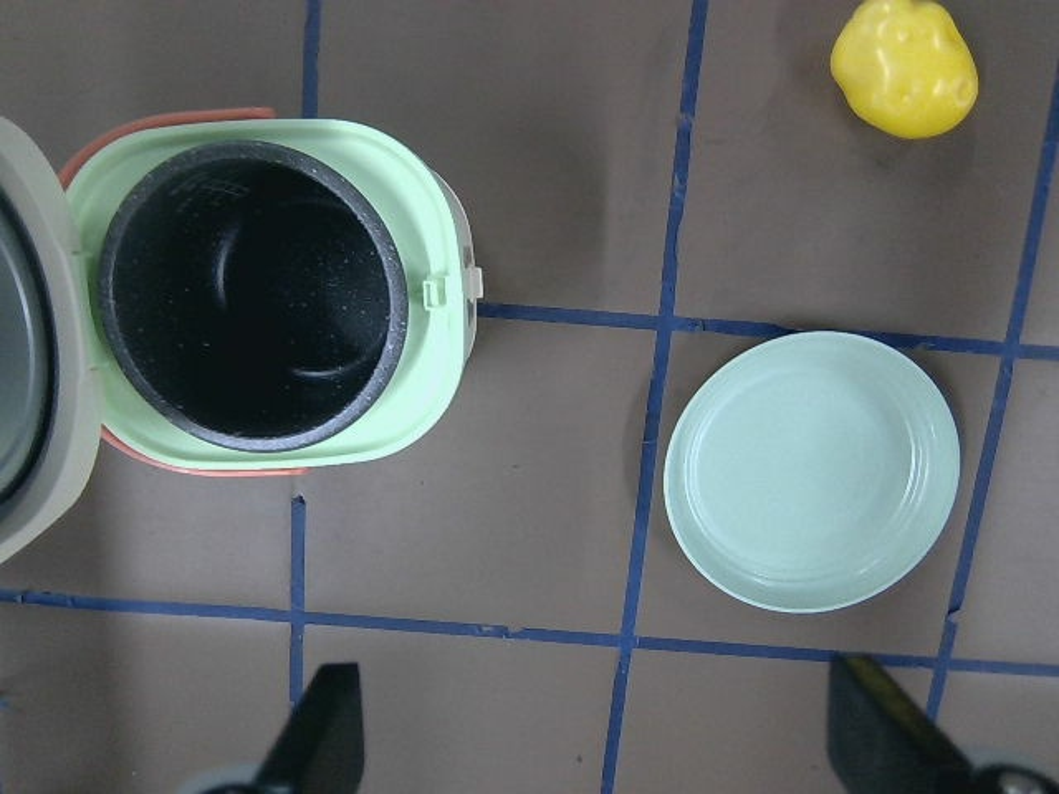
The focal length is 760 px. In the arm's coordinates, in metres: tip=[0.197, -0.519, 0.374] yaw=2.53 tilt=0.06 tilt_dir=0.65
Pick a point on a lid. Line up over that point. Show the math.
Lid: pixel (57, 447)
Spot straight below the gripper: (562, 397)
Offset right in the picture ≈ -0.218 m
Offset up in the picture ≈ 0.015 m, ignoring height (the point only appears below the landing spot because of the viewpoint)
Picture right, in the arm's axes = (cos(yaw), sin(yaw)) = (cos(2.53), sin(2.53)) = (-0.819, 0.574)
Picture up, in the arm's axes = (-sin(yaw), cos(yaw)) = (-0.574, -0.819)
Move = offset right · picture right + offset up · picture up = -0.218 · (-0.819, 0.574) + 0.015 · (-0.574, -0.819) = (0.170, -0.137) m
New position = tip + move = (0.197, -0.519) + (0.170, -0.137) = (0.367, -0.656) m
Length of the move = √(0.170² + (-0.137)²) = 0.218 m
Lined up before moving (within 0.02 m)? 0.218 ≥ 0.02, so no
